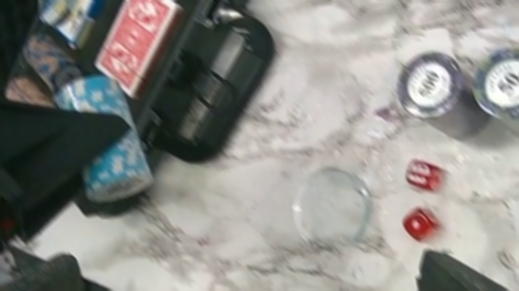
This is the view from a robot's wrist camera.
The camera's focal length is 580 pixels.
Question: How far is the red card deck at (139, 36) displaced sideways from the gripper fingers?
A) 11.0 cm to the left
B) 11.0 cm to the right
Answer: A) 11.0 cm to the left

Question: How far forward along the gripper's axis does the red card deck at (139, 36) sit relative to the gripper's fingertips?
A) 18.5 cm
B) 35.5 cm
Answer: B) 35.5 cm

